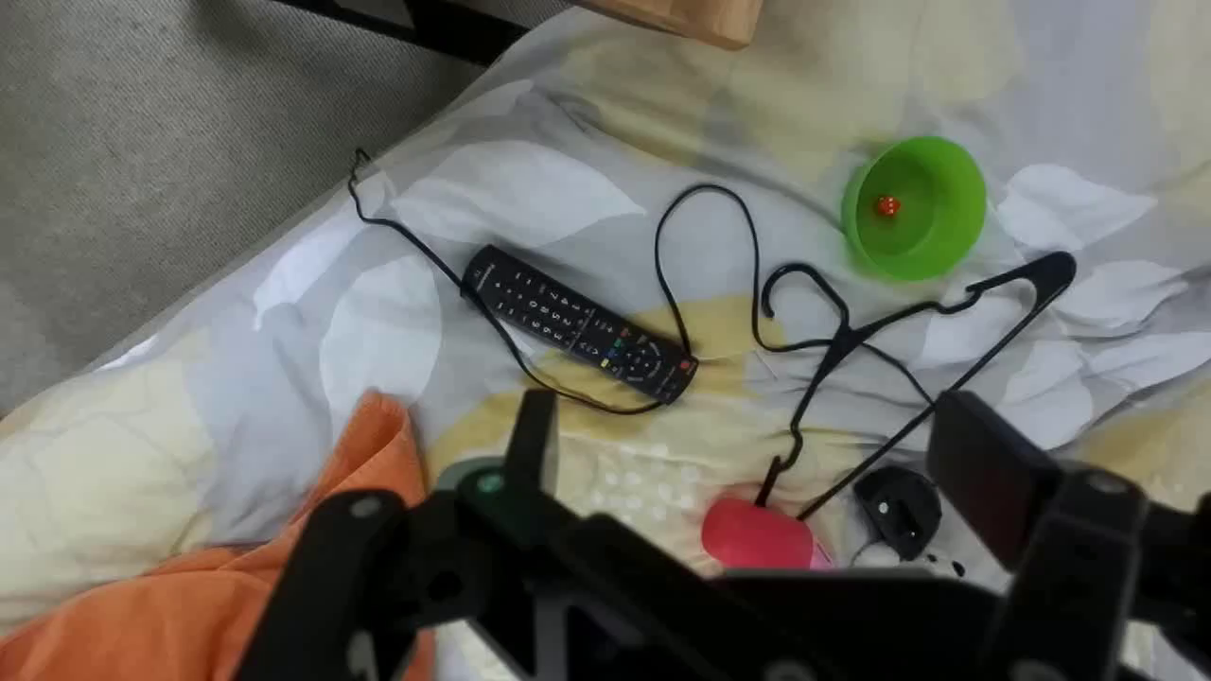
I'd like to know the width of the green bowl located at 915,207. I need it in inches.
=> 4.8
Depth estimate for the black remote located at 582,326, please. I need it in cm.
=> 57.6
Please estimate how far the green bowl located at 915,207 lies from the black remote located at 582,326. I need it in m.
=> 0.316
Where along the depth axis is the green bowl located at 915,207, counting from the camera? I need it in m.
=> 0.617
